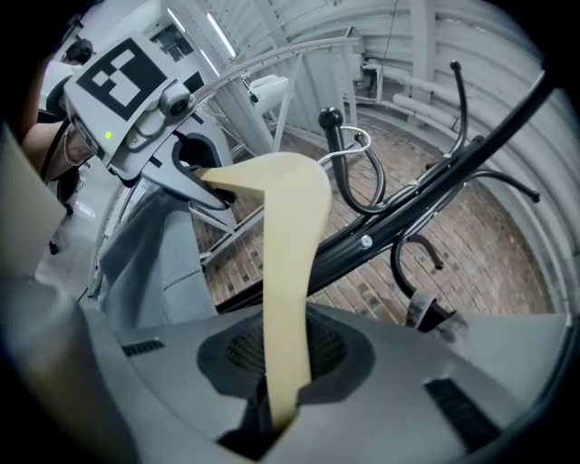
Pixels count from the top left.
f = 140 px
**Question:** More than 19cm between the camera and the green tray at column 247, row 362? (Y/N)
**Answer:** can't see any green tray

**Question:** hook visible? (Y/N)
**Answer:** Y

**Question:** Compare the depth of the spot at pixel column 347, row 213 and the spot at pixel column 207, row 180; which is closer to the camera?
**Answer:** the spot at pixel column 207, row 180

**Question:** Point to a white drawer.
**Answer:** no white drawer in view

